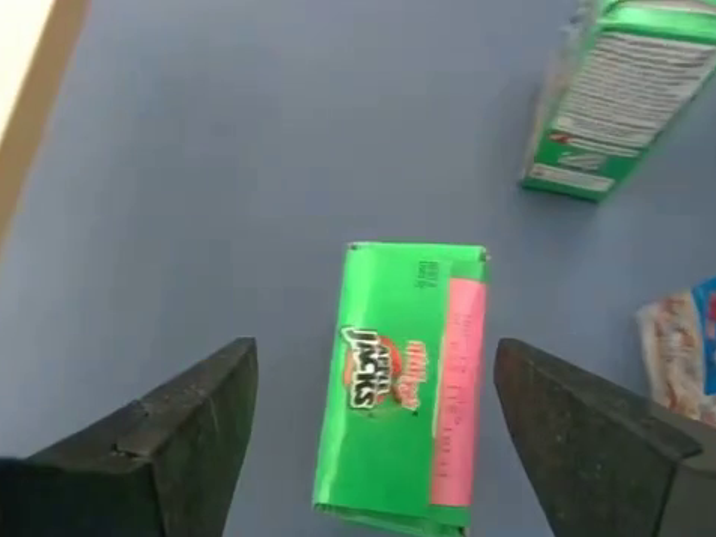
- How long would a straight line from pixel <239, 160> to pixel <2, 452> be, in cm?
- 20.3 centimeters
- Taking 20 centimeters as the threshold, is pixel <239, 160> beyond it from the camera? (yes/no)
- Yes
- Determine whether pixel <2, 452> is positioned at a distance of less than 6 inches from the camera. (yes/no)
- No
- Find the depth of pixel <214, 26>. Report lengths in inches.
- 12.1 inches
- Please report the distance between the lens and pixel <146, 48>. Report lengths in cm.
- 30.7 centimeters
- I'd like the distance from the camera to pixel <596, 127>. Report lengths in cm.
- 18.8 centimeters
